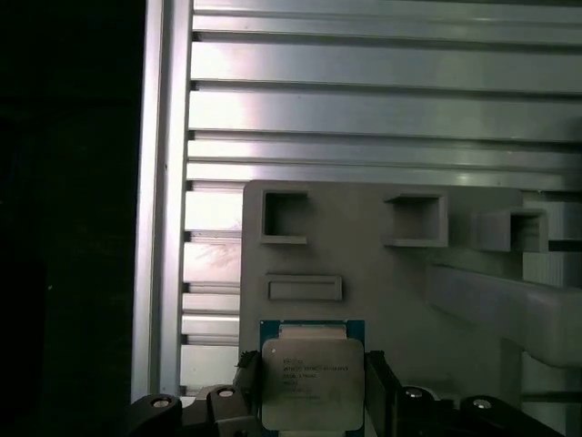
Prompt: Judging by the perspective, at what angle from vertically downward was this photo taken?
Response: Roughly 3 degrees.

